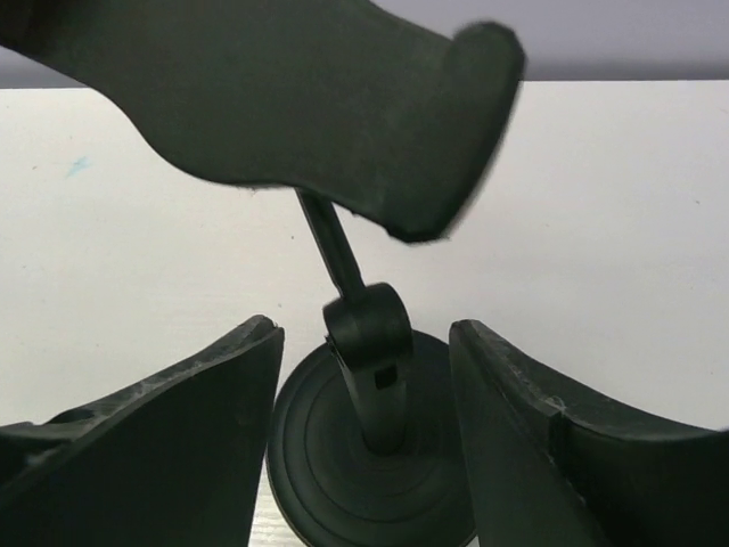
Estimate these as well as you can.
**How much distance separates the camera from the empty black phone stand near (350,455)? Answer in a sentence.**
In camera coordinates, the empty black phone stand near (350,455) has a depth of 222 millimeters.

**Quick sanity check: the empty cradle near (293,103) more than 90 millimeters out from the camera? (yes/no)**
No

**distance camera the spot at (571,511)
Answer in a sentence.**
The picture puts the spot at (571,511) at a depth of 67 millimeters.

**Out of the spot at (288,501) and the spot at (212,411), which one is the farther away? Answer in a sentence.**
Of the spot at (288,501) and the spot at (212,411), the one sitting further away is the spot at (288,501).

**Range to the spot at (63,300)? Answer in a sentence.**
The distance between the lens and the spot at (63,300) is 285 millimeters.

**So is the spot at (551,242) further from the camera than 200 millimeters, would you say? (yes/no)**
Yes

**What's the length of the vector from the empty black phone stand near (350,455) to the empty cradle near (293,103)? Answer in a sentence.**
The empty cradle near (293,103) lies at a distance from the empty black phone stand near (350,455) of about 188 millimeters.

